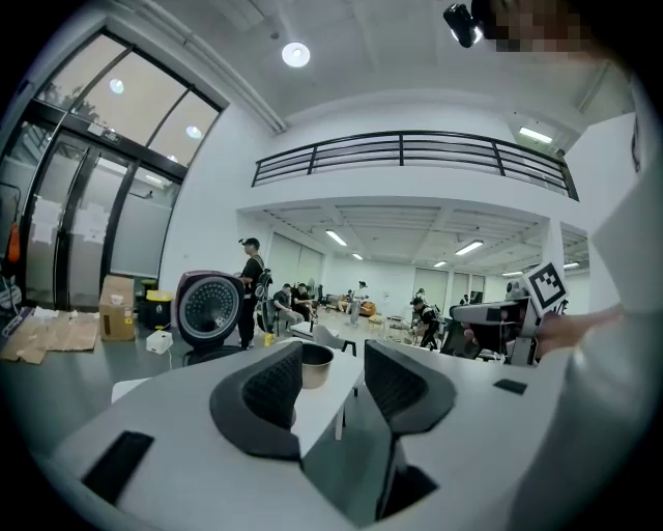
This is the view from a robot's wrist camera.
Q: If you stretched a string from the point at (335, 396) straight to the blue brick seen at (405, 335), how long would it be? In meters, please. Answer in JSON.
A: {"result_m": null}
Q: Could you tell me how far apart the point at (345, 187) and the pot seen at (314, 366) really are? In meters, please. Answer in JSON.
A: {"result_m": 2.08}
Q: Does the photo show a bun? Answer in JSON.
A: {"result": false}
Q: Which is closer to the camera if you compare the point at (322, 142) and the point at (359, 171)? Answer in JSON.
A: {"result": "point at (359, 171)"}
